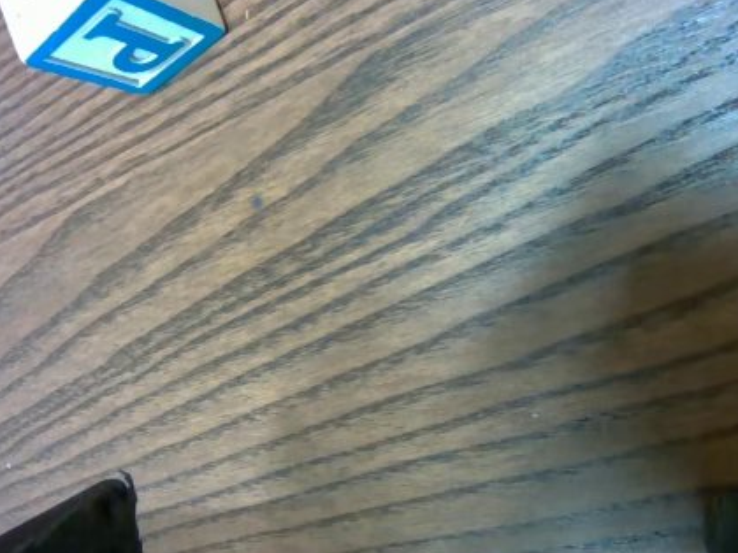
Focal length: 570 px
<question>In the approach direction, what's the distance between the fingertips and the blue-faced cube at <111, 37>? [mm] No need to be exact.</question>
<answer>55 millimeters along the approach axis.</answer>
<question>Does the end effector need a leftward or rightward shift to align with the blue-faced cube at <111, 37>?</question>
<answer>Left.</answer>
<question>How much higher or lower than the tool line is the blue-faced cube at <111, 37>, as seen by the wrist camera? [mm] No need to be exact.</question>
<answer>73 millimeters up in the wrist view.</answer>
